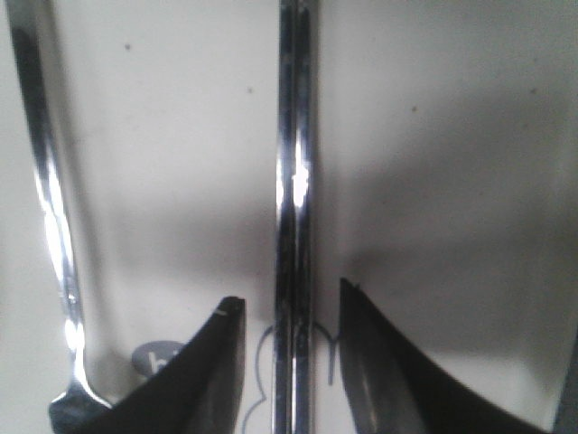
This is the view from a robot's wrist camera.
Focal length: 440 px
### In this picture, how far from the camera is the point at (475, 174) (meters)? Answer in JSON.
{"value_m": 0.118}

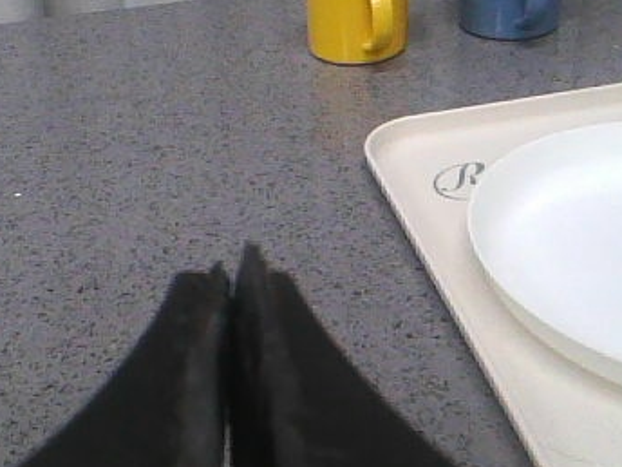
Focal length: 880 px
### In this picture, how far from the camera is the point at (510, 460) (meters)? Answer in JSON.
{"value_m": 0.315}

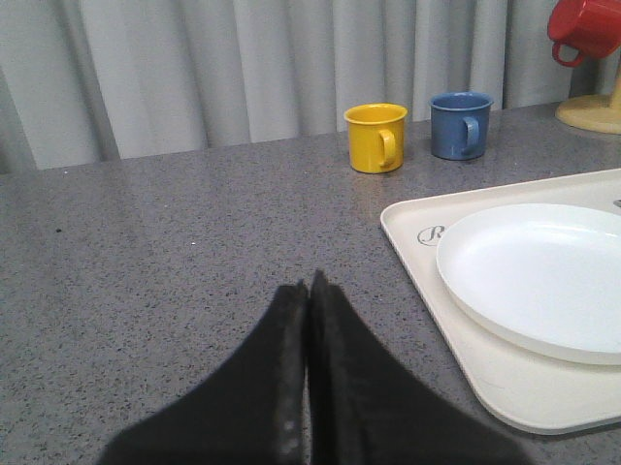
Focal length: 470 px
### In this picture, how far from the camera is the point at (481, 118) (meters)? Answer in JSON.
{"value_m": 0.581}

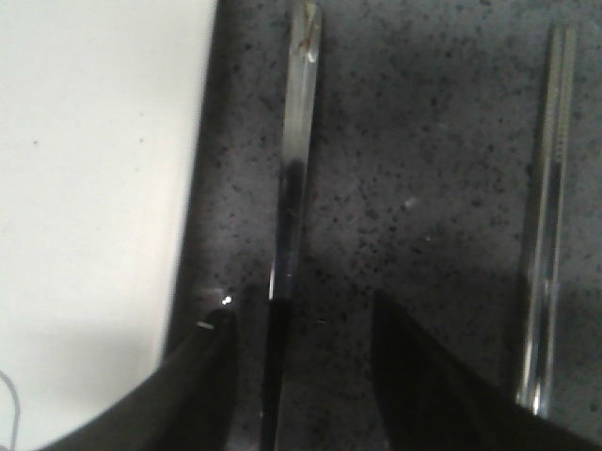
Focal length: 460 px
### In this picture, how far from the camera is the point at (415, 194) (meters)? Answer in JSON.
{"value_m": 0.138}

